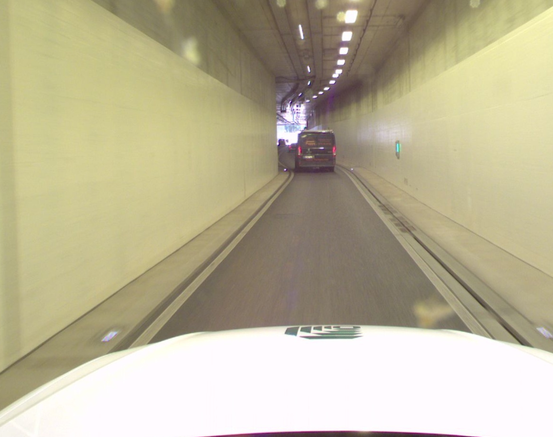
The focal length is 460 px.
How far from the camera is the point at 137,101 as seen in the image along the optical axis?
574 cm

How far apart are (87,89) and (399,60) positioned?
11.8 meters

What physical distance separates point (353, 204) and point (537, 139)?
23.9ft

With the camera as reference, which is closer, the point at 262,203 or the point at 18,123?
the point at 18,123

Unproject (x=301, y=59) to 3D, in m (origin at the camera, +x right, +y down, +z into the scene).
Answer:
(1.01, -6.20, 17.52)

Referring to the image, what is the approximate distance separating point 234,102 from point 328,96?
26.5m

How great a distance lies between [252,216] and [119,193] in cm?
543

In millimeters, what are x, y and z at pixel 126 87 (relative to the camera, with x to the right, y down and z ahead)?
(-1739, -1538, 5430)

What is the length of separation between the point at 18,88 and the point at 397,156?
43.3 feet

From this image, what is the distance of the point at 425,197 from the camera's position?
1141 centimetres

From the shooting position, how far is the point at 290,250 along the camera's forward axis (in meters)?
7.13

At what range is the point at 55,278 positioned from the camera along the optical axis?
418cm

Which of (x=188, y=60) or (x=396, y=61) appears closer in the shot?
(x=188, y=60)

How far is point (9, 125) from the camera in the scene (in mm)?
3535

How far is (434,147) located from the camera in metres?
10.2

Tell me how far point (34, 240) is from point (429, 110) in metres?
8.92

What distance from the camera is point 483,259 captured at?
242 inches

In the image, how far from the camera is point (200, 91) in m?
8.72

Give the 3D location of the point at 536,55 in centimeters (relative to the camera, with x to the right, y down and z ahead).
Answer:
(308, -189, 501)

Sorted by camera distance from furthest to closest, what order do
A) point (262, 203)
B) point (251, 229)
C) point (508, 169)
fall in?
point (262, 203)
point (251, 229)
point (508, 169)

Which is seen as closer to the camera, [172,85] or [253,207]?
[172,85]

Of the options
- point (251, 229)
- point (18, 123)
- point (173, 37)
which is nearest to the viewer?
point (18, 123)

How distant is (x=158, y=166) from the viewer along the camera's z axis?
6573 millimetres
